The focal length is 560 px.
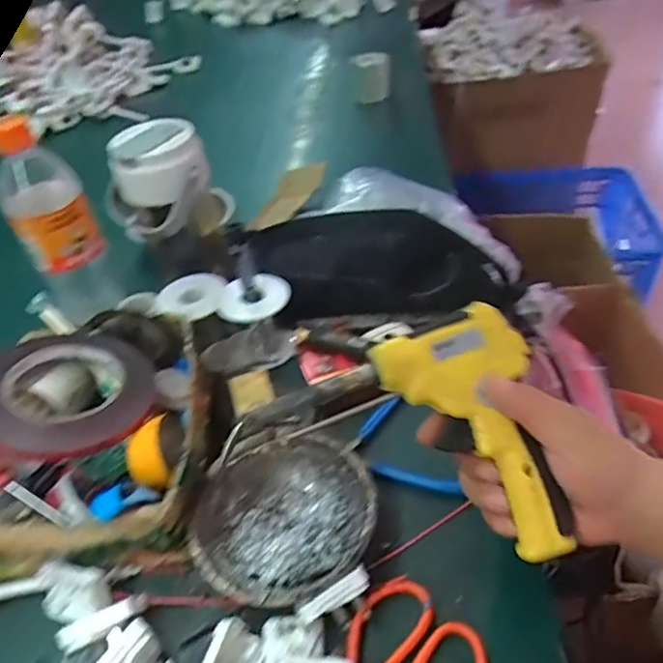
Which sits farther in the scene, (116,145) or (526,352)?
(116,145)

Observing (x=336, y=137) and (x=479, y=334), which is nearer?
(x=479, y=334)

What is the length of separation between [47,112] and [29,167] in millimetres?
643

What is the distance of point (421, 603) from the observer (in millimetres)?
371

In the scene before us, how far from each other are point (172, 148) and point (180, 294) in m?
0.132

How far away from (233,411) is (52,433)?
14.5 cm

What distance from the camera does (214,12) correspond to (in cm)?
135.5

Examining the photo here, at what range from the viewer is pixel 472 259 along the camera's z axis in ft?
1.804

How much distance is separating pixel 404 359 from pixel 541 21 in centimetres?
153.9

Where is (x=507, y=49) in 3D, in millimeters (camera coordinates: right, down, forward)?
(474, -757, 1517)

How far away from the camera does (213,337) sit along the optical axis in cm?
54.4

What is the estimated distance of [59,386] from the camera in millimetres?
450

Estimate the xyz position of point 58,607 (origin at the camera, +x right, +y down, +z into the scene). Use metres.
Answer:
(-0.188, 0.190, 0.389)

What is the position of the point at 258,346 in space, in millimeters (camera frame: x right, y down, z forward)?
(-72, 15, 555)

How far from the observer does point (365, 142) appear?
1.069 meters

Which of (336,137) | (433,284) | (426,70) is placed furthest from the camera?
(426,70)

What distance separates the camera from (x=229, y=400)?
49.4 centimetres

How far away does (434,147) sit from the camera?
3.343ft

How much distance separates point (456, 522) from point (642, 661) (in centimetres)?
65.2

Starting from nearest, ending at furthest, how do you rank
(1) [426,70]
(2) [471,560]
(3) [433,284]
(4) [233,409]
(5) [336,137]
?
(2) [471,560] < (4) [233,409] < (3) [433,284] < (5) [336,137] < (1) [426,70]

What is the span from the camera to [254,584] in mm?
382

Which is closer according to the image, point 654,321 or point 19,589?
point 19,589

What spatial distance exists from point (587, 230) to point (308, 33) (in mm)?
786
